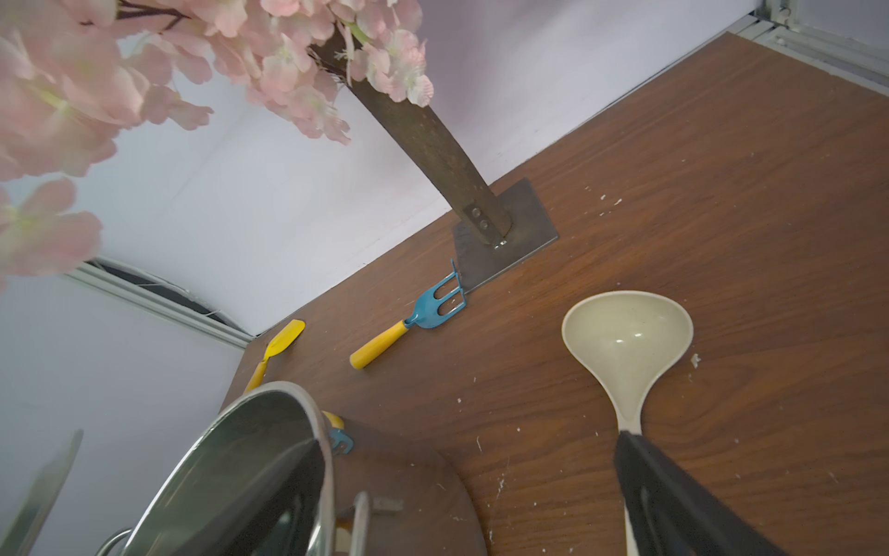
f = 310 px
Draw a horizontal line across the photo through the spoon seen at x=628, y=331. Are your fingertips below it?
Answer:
yes
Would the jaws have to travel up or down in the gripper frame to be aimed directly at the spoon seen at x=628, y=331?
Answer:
down
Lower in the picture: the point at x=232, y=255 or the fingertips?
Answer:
the fingertips
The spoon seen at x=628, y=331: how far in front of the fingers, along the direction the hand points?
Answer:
15.6 cm
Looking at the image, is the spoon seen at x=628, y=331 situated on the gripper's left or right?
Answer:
right
